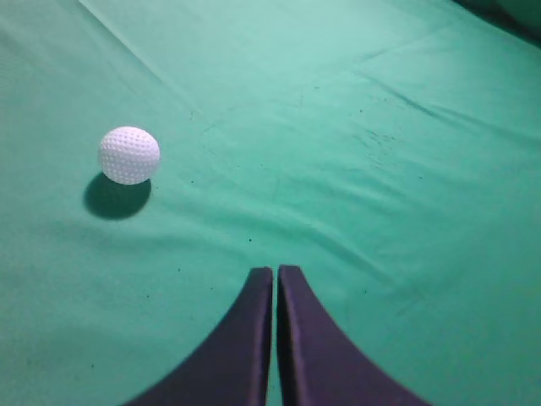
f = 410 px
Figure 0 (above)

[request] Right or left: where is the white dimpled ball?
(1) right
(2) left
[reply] 2
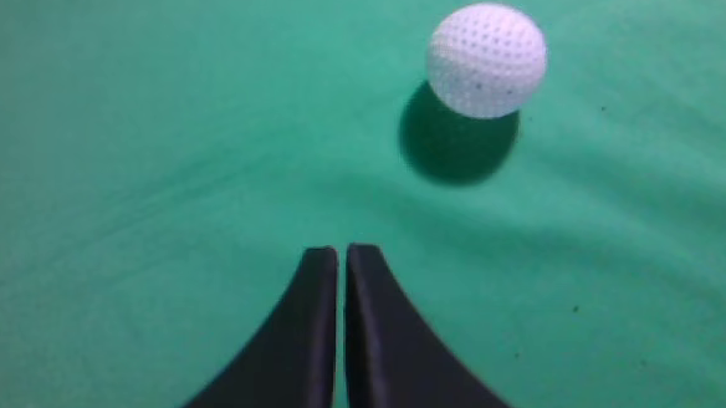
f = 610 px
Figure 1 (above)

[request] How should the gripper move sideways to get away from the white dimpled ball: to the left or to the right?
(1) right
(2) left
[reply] 2
